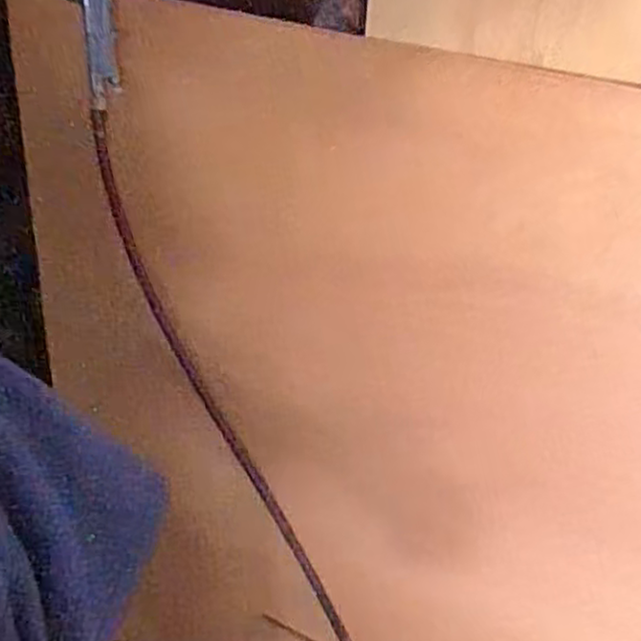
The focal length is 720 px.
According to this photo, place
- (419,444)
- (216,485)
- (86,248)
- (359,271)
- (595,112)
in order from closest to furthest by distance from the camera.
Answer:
(595,112)
(359,271)
(419,444)
(86,248)
(216,485)

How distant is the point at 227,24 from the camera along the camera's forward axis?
66.6 cm

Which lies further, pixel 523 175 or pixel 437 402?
pixel 437 402

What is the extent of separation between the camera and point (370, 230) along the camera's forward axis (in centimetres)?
68.5

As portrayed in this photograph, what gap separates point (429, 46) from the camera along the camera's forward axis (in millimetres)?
599

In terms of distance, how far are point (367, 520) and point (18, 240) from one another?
2.113 feet

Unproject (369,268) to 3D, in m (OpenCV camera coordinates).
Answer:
(0.048, -0.052, 0.712)

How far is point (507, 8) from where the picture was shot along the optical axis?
57.7cm

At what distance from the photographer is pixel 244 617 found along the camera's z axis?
3.527 ft

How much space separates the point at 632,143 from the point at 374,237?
9.21 inches

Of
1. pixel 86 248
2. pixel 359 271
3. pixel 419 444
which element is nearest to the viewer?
pixel 359 271

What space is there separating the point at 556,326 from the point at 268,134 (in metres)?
0.340

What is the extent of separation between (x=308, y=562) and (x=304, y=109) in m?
0.587

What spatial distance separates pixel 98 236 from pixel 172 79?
0.848ft

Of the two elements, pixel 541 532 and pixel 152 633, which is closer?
pixel 541 532

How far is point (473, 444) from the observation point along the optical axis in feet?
2.523

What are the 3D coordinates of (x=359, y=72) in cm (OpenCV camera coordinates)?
(3.4, -22.2, 63.2)

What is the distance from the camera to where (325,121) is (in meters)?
0.684

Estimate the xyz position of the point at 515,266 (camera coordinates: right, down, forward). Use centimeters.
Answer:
(16.9, -4.8, 63.1)

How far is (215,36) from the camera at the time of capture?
68.1 cm

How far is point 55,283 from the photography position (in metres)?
0.969

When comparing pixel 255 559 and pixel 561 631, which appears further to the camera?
pixel 255 559

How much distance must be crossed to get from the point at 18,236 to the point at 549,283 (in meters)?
0.783
